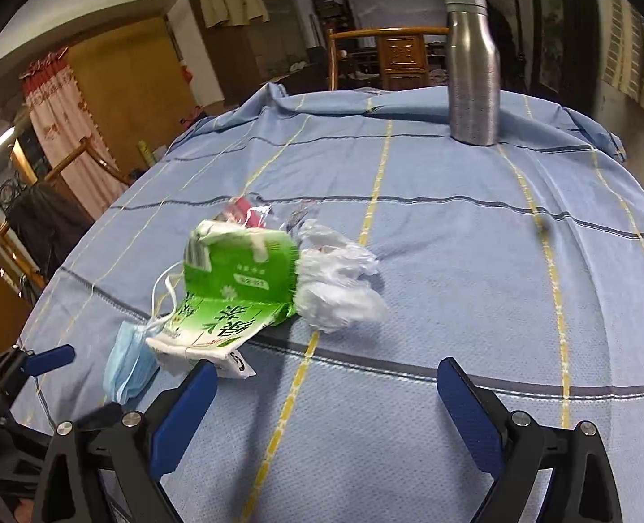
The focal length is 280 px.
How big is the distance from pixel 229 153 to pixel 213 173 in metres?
0.074

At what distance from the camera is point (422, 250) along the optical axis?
0.620 ft

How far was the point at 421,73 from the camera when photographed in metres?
0.794

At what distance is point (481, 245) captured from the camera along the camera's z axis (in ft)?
0.591

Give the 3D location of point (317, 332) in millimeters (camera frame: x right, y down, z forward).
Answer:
(-3, 43, 162)

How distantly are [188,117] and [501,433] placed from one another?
178.4cm

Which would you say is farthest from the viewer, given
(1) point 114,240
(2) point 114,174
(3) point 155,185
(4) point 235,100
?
(4) point 235,100

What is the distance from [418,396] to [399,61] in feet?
3.580

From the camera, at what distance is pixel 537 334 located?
123mm

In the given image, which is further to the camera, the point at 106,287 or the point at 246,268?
the point at 106,287

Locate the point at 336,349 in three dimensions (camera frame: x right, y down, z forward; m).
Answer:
(0.008, 0.050, 0.152)

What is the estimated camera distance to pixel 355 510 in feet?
0.287

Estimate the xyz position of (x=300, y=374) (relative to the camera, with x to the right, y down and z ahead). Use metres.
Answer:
(-0.012, 0.063, 0.145)

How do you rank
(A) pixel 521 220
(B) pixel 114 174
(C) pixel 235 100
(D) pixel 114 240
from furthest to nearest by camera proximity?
(C) pixel 235 100 → (B) pixel 114 174 → (D) pixel 114 240 → (A) pixel 521 220

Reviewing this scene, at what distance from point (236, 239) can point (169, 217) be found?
239 mm

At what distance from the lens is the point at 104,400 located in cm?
15.2

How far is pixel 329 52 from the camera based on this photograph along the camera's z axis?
33.12 inches

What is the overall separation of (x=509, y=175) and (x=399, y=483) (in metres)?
0.294

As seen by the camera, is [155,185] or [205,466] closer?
[205,466]

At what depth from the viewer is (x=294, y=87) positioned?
203.3cm

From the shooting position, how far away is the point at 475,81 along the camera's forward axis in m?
0.243

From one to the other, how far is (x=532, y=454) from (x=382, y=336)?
11.1 cm

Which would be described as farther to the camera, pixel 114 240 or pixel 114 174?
pixel 114 174
